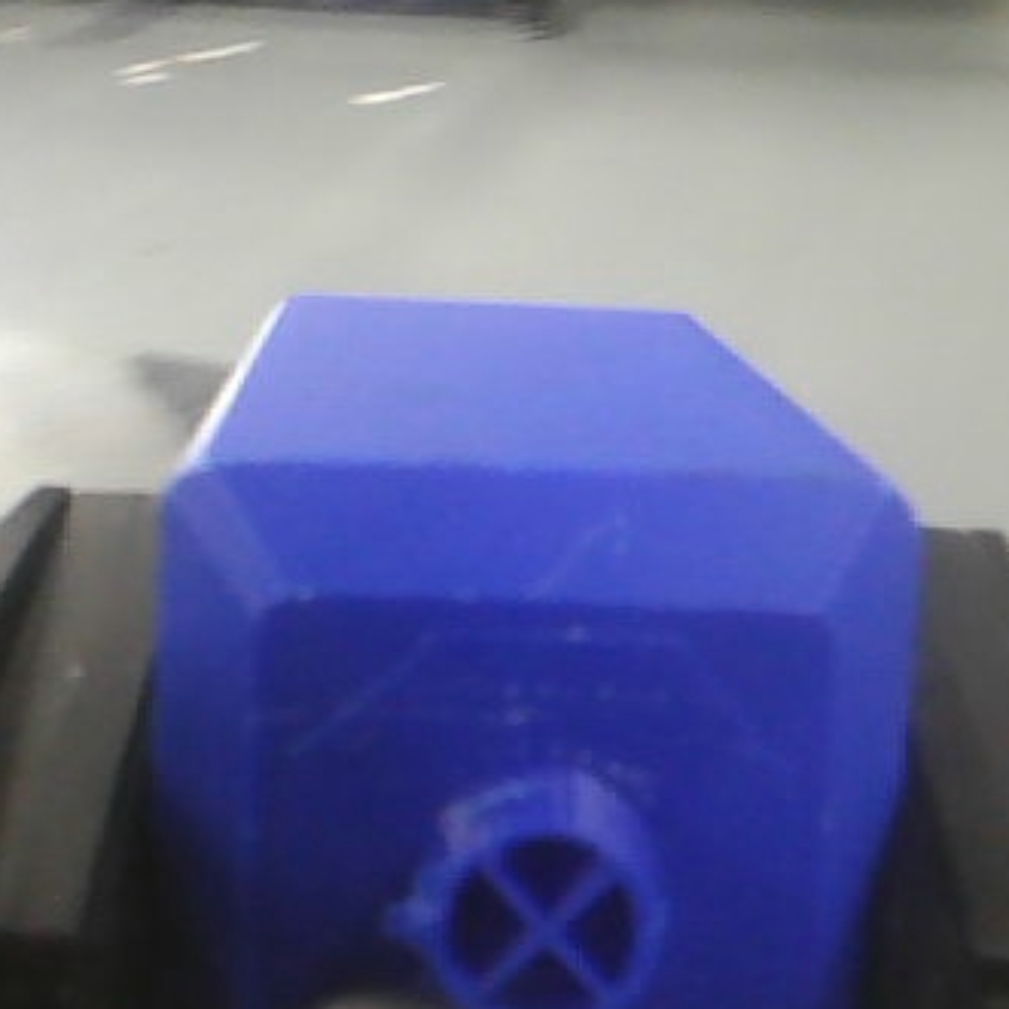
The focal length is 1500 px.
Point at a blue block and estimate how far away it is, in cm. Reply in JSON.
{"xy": [534, 611], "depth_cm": 7.7}
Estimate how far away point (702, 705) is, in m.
0.08
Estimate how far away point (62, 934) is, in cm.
7.4
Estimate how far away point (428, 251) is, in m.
2.35
